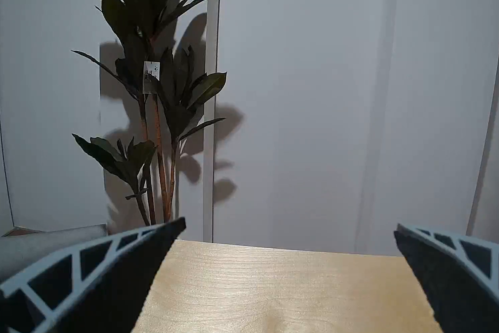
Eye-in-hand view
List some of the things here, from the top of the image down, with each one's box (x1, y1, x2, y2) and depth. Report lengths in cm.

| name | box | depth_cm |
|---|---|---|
| green leafy plant | [145, 47, 227, 208] | 135.8 |
| green leafy plant | [73, 134, 156, 225] | 119.2 |

